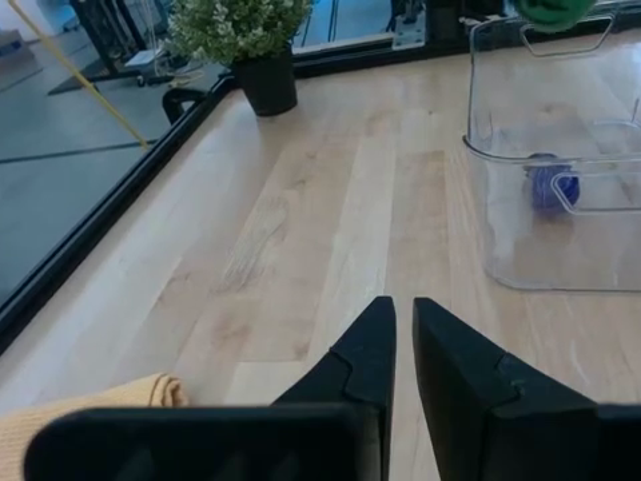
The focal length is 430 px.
Is the point at (3, 56) nearer than 40 feet to the camera or not? Return a boolean. True
What distance separates the point at (7, 246) from the camera? 8.0 feet.
Give the depth of the point at (275, 241) relative to the camera. 1.3 feet.
What's the depth of the point at (241, 98) in this frame? 2.3 feet.
